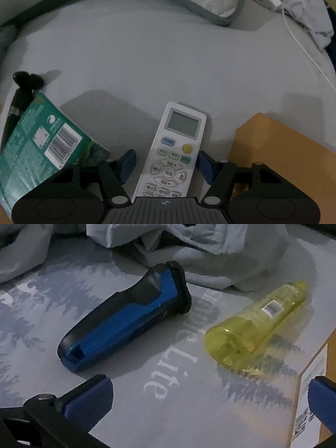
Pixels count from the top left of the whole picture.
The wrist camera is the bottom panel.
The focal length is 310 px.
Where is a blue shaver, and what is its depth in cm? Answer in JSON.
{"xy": [126, 321], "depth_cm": 24.7}
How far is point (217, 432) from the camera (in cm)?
22.5
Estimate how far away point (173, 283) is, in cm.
28.6
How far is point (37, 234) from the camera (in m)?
0.304
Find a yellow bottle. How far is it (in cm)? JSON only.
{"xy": [254, 325], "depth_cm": 28.3}
